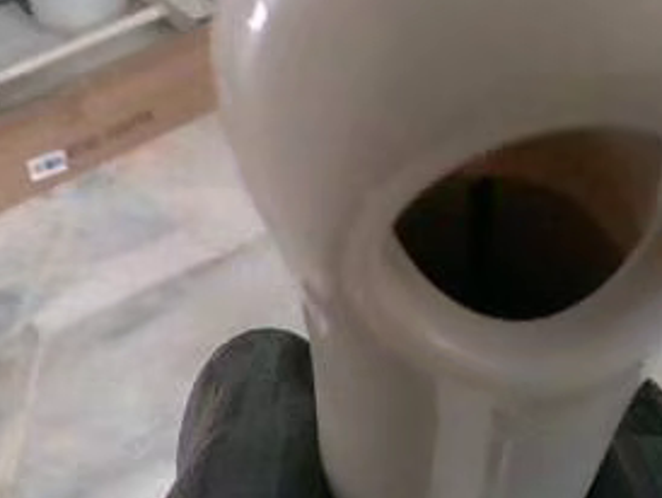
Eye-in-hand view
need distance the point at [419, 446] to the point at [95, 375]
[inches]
40.4
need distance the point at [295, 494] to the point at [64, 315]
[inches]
43.1
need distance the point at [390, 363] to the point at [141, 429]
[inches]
38.2
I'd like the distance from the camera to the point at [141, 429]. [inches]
39.2
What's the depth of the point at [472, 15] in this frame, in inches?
2.5
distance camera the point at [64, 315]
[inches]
44.1
